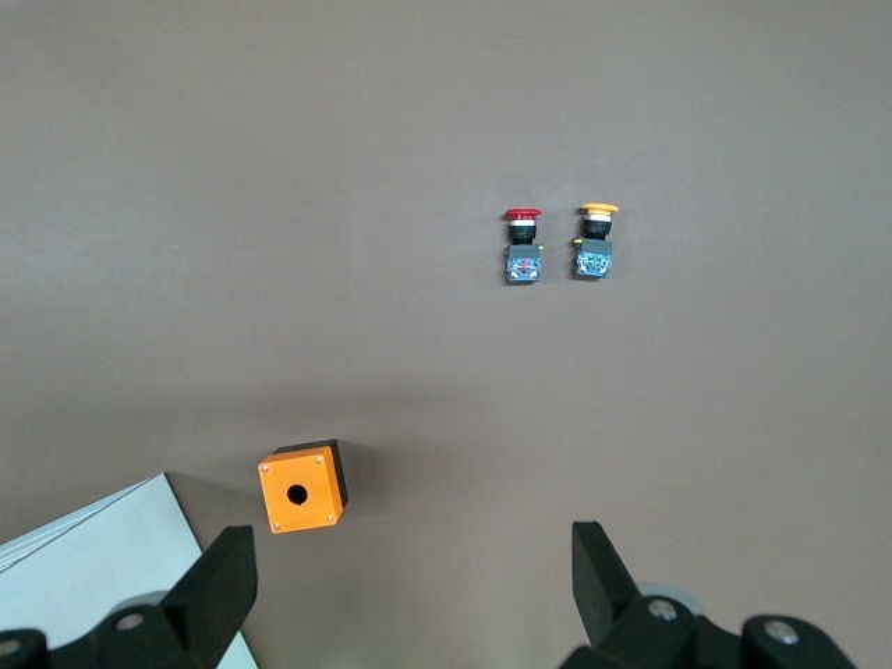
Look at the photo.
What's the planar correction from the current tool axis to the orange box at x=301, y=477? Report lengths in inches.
Left: 5.5 inches / down: 5.3 inches.
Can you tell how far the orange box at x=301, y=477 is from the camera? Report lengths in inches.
22.2 inches.
